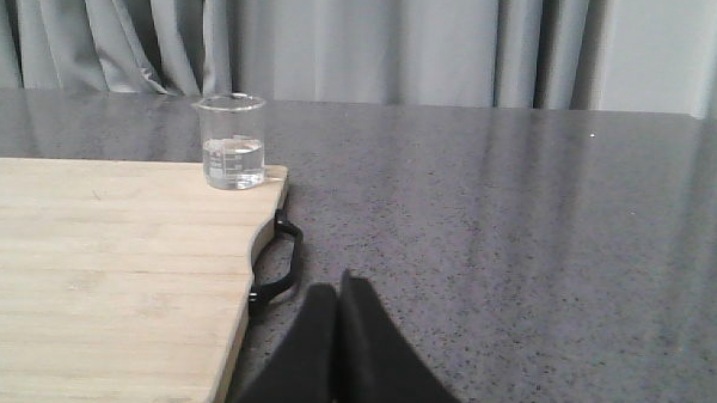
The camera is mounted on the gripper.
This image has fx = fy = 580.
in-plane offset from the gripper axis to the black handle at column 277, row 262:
Left: 4 cm, then down: 11 cm.
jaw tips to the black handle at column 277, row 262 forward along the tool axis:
21 cm.
